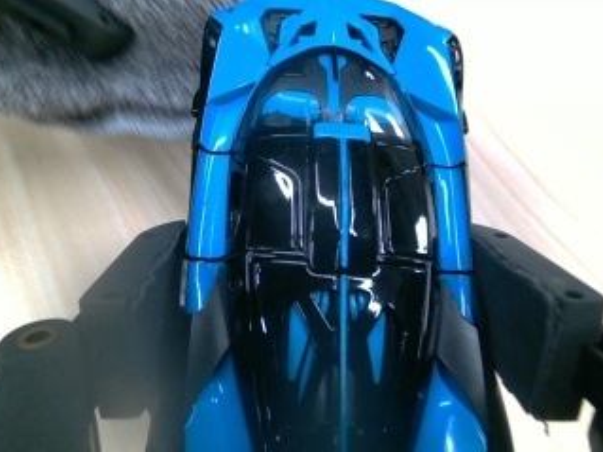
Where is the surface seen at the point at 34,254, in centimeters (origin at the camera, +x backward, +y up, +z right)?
(-18.9, -1.3, -12.7)

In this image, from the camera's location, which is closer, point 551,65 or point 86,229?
point 86,229

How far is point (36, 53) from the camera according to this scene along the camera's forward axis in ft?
0.448

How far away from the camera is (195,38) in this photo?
0.498 ft

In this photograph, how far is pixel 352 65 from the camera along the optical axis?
0.089m

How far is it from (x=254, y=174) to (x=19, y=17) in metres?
0.112

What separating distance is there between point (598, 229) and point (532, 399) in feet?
0.526

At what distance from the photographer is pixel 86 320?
61 mm

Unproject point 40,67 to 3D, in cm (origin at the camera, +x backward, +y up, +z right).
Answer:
(-13.8, 5.6, -9.1)

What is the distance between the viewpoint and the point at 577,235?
0.192 metres

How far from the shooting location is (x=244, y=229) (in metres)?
0.077

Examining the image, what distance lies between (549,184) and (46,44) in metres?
0.221

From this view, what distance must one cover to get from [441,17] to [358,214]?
216mm

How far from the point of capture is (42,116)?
5.93 inches

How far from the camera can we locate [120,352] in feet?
0.204

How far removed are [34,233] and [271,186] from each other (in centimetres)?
16.9

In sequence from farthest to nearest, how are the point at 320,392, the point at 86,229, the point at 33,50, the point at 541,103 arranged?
the point at 541,103 → the point at 86,229 → the point at 33,50 → the point at 320,392

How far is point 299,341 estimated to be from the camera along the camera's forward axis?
0.074 m

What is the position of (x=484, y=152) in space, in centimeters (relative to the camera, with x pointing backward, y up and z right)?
(-20.9, 3.7, 9.1)

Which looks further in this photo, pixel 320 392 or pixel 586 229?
pixel 586 229

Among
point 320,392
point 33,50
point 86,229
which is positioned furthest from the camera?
point 86,229

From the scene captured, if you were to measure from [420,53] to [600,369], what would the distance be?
68 mm

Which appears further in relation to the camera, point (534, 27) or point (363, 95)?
point (534, 27)
